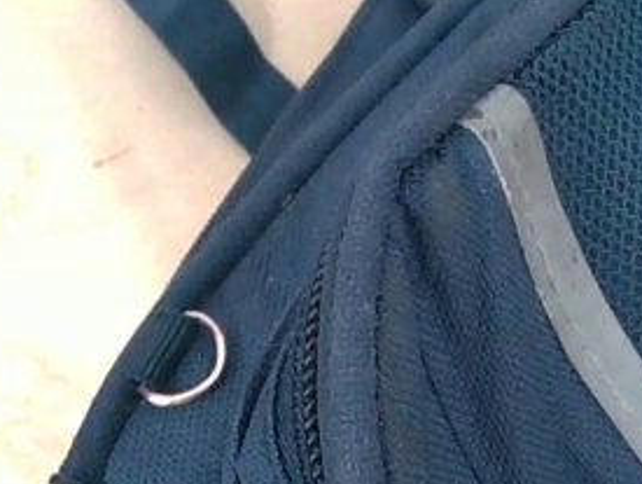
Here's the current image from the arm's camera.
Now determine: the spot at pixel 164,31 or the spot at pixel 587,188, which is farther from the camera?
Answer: The spot at pixel 164,31.
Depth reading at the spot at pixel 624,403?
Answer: 140 millimeters.
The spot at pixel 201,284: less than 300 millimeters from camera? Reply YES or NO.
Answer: YES.
